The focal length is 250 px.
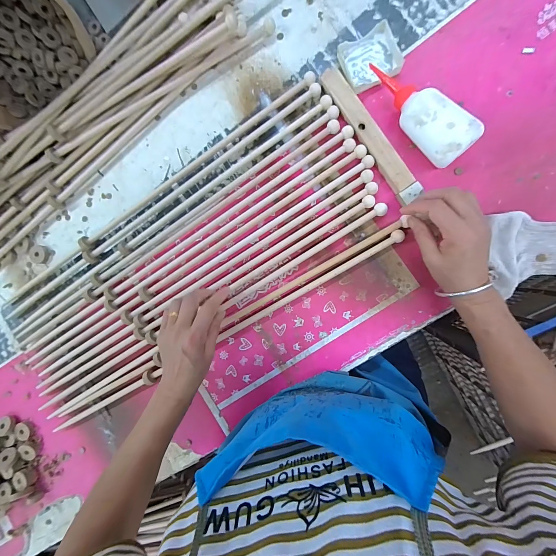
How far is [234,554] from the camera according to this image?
0.190 m

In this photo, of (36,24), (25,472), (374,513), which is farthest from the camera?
(25,472)

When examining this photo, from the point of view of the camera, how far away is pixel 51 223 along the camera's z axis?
1.603 feet

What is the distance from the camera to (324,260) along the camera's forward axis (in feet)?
1.340

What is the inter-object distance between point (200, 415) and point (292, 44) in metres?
0.641

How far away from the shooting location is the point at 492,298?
1.009ft

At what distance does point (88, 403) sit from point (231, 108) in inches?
23.29

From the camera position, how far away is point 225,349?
43.9 centimetres

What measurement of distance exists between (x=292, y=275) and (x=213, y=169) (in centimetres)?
22.5

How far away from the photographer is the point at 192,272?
0.443 m

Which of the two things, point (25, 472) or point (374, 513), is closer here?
point (374, 513)

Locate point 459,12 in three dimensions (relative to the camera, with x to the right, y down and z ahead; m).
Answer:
(0.261, -0.382, 0.366)

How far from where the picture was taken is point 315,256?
0.411 meters

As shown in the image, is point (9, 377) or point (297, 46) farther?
point (9, 377)

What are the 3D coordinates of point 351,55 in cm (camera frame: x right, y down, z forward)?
(11.2, -33.8, 38.7)

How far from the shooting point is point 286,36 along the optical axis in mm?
407

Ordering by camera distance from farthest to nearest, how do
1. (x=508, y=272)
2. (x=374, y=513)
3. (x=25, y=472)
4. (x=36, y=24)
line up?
(x=25, y=472) → (x=36, y=24) → (x=508, y=272) → (x=374, y=513)

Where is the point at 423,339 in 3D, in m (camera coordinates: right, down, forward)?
(0.558, 0.235, 0.976)

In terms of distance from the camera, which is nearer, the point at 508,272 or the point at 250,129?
the point at 508,272

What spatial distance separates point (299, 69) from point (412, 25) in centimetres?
17.2

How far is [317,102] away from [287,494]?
502mm

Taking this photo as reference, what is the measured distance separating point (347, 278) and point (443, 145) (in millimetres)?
216

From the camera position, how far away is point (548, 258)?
1.134 ft
